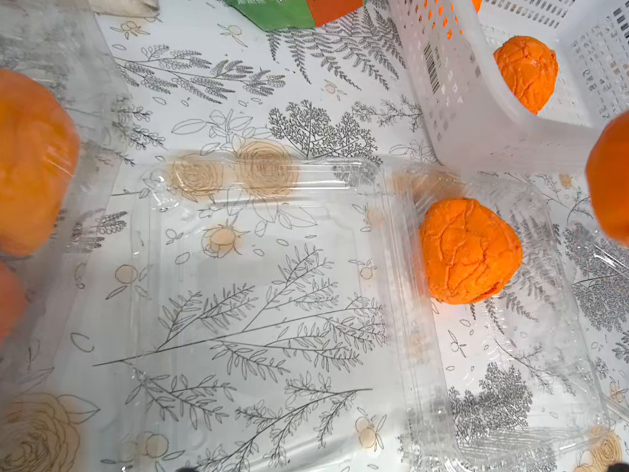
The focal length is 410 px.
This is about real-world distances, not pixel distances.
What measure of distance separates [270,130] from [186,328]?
13.1 centimetres

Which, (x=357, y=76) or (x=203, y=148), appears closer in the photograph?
(x=203, y=148)

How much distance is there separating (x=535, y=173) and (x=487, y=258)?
0.18 m

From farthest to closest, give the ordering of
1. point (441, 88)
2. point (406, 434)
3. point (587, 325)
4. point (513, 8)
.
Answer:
point (513, 8) > point (587, 325) > point (441, 88) > point (406, 434)

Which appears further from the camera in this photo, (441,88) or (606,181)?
(441,88)

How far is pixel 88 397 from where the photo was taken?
0.20 metres

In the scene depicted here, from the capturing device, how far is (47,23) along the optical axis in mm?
262

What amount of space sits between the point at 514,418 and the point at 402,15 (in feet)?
1.03

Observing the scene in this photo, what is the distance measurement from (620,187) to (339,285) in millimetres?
162

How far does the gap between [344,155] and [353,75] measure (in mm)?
76

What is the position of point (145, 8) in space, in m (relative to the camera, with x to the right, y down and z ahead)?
(-0.099, -0.130, 0.282)

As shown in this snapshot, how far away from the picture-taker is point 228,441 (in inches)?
8.13

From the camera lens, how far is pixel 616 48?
0.43 meters

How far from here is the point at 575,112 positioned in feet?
1.45

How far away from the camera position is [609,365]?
314mm

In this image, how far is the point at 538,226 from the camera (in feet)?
1.15

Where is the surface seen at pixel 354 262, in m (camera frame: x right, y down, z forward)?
(0.028, 0.016, 0.268)

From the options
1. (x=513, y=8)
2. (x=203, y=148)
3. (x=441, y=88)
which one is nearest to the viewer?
(x=203, y=148)

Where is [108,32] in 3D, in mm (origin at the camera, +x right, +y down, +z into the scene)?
(-115, -110, 272)

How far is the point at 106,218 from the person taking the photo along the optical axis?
231mm

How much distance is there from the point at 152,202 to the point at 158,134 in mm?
41

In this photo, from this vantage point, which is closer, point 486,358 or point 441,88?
point 486,358

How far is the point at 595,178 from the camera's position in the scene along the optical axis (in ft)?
0.58
